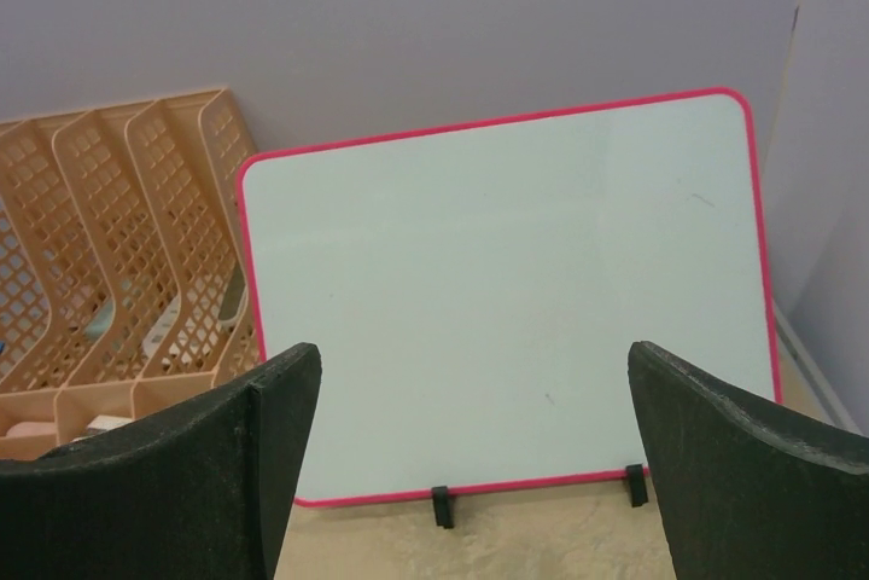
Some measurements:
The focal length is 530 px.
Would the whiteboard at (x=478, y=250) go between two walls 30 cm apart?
No
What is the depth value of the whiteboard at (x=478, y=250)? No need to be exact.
Approx. 42 cm
